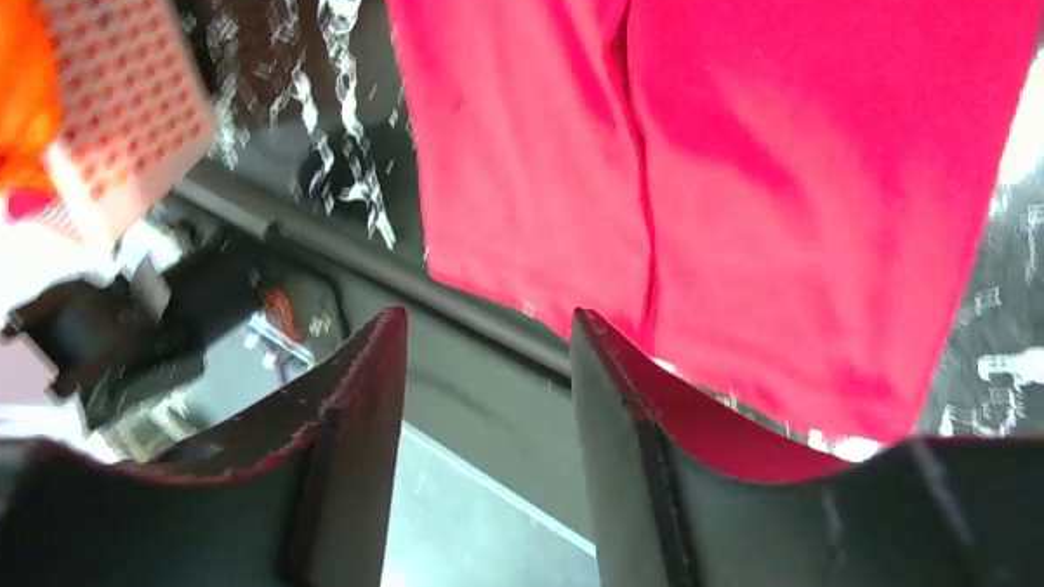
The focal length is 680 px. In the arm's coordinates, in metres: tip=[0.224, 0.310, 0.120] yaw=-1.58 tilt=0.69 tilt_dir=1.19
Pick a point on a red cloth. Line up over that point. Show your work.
Red cloth: pixel (714, 51)
Spot straight below the gripper: (698, 130)
Error right in the picture ≈ 0.001 m
Error up in the picture ≈ 0.027 m
Picture right, in the arm's axes = (cos(yaw), sin(yaw)) = (cos(-1.58), sin(-1.58)) = (-0.009, -1.000)
Picture up, in the arm's axes = (-sin(yaw), cos(yaw)) = (1.000, -0.009)
Move = error right × picture right + error up × picture up = 0.001 × (-0.009, -1.000) + 0.027 × (1.000, -0.009) = (0.027, -0.001) m
New position = tip + move = (0.224, 0.310) + (0.027, -0.001) = (0.251, 0.309) m
Length of the move = √(0.027² + (-0.001)²) = 0.027 m
Lined up before the move (within 0.02 m)? 0.027 ≥ 0.02, so no
